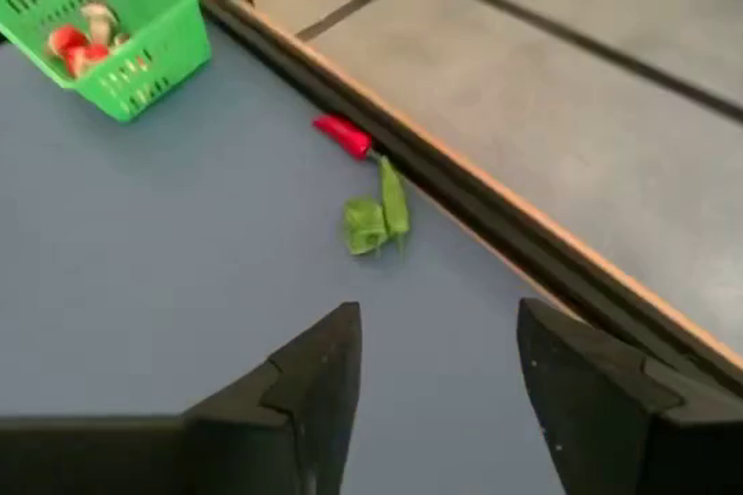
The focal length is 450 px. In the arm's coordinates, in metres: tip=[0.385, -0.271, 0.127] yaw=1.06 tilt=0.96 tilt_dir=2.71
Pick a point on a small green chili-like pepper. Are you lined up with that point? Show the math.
Small green chili-like pepper: pixel (363, 212)
Going straight down, the gripper lands at: (445, 428)
Gap right in the picture: about -0.037 m
Gap up in the picture: about 0.110 m
Picture right, in the arm's axes = (cos(yaw), sin(yaw)) = (cos(1.06), sin(1.06)) = (0.489, 0.872)
Picture up, in the arm's axes = (-sin(yaw), cos(yaw)) = (-0.872, 0.489)
Move = gap right * picture right + gap up * picture up = -0.037 * (0.489, 0.872) + 0.110 * (-0.872, 0.489) = (-0.114, 0.022) m
Goal = tip + move = (0.385, -0.271) + (-0.114, 0.022) = (0.271, -0.249) m
Distance to move = sqrt((-0.114)^2 + 0.022^2) = 0.116 m
Lined up (within 0.02 m)? 0.116 >= 0.02, so no
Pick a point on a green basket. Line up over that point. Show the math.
Green basket: pixel (165, 50)
Going straight down, the gripper lands at: (445, 428)
Gap right in the picture: about -0.185 m
Gap up in the picture: about 0.252 m
Picture right, in the arm's axes = (cos(yaw), sin(yaw)) = (cos(1.06), sin(1.06)) = (0.489, 0.872)
Picture up, in the arm's axes = (-sin(yaw), cos(yaw)) = (-0.872, 0.489)
Move = gap right * picture right + gap up * picture up = -0.185 * (0.489, 0.872) + 0.252 * (-0.872, 0.489) = (-0.310, -0.038) m
Goal = tip + move = (0.385, -0.271) + (-0.310, -0.038) = (0.075, -0.309) m
Distance to move = sqrt((-0.310)^2 + (-0.038)^2) = 0.312 m
Lined up before moving (within 0.02 m)? 0.312 >= 0.02, so no
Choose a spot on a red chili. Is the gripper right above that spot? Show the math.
Red chili: pixel (336, 128)
Going straight down, the gripper lands at: (445, 428)
Gap right in the picture: about -0.059 m
Gap up in the picture: about 0.183 m
Picture right, in the arm's axes = (cos(yaw), sin(yaw)) = (cos(1.06), sin(1.06)) = (0.489, 0.872)
Picture up, in the arm's axes = (-sin(yaw), cos(yaw)) = (-0.872, 0.489)
Move = gap right * picture right + gap up * picture up = -0.059 * (0.489, 0.872) + 0.183 * (-0.872, 0.489) = (-0.188, 0.038) m
Goal = tip + move = (0.385, -0.271) + (-0.188, 0.038) = (0.197, -0.233) m
Distance to move = sqrt((-0.188)^2 + 0.038^2) = 0.192 m
Lined up (within 0.02 m)? 0.192 >= 0.02, so no
